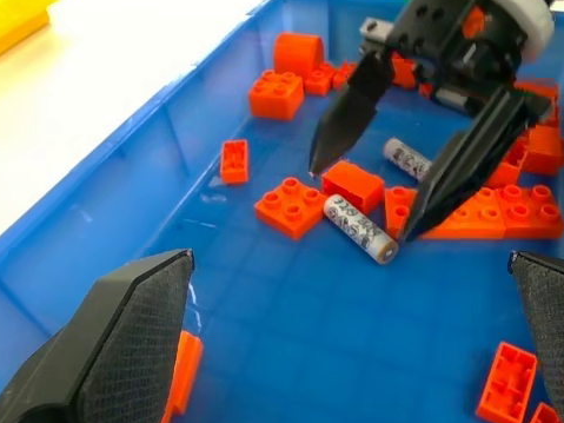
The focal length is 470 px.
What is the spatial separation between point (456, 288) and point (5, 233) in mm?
195

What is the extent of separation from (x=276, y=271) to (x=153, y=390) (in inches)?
6.15

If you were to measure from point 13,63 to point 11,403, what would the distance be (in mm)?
486

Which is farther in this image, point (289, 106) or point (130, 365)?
point (289, 106)

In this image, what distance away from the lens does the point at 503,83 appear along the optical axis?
0.203m

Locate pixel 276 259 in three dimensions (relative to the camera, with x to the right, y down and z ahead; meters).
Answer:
(-0.003, 0.025, 0.239)

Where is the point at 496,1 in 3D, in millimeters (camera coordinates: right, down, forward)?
(90, -89, 192)

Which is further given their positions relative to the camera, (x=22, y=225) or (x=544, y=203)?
(x=544, y=203)

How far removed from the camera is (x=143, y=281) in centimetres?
8.1

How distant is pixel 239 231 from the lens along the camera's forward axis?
0.255 meters

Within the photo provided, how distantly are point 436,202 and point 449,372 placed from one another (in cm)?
7.2

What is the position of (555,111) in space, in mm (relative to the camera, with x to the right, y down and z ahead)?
(177, -65, 291)

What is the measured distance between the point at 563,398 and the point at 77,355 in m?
0.081

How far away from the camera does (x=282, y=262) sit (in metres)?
0.238

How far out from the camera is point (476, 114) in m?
0.226

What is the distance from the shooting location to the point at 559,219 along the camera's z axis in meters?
0.226

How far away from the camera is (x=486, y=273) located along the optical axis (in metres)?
0.219

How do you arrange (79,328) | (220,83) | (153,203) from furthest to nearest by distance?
1. (220,83)
2. (153,203)
3. (79,328)

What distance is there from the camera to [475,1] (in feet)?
0.649

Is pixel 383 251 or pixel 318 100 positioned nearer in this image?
pixel 383 251

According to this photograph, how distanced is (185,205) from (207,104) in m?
0.064

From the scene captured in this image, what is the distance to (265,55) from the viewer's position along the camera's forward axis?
347mm

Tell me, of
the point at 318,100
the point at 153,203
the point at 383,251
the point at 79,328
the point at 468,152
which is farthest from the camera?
the point at 318,100
